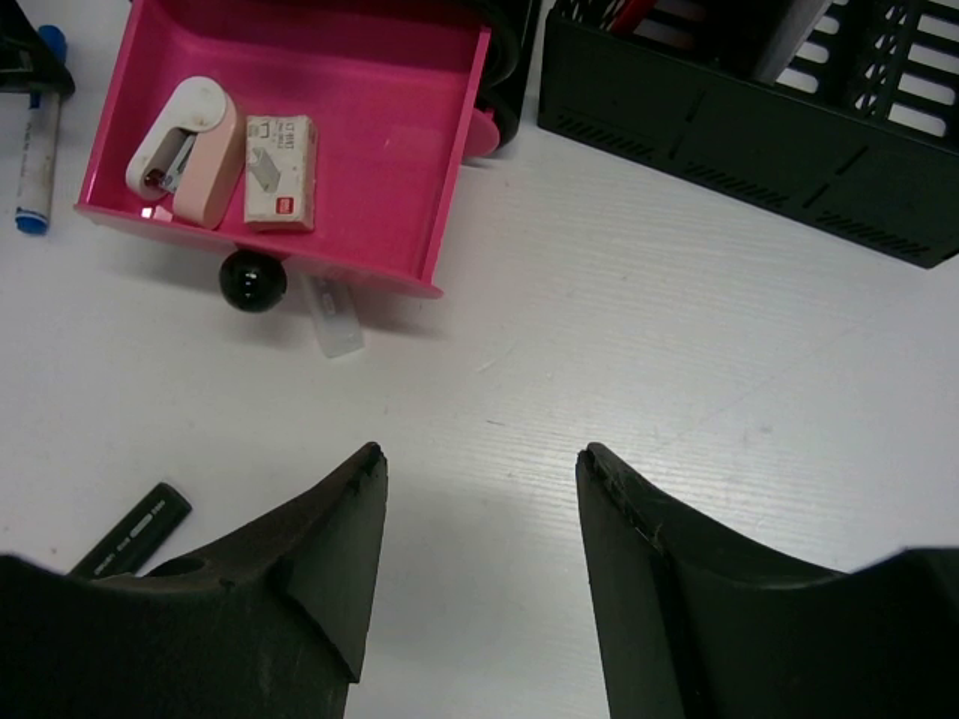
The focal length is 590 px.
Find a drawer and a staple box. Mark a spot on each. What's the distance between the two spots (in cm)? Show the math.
Drawer: at (435, 165), depth ~ 28.9 cm
Staple box: at (282, 152), depth ~ 28.0 cm
Offset across the image ~ 7.2 cm
Depth offset = 28.9 - 28.0 = 0.9 cm
Straight-line distance = sqrt(offset across the image**2 + depth offset**2) = sqrt(7.2**2 + 0.9**2) = 7.3 cm
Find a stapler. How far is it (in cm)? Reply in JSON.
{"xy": [188, 132], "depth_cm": 27.7}
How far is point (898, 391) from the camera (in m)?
0.327
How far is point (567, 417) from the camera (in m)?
0.330
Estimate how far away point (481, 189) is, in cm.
36.1
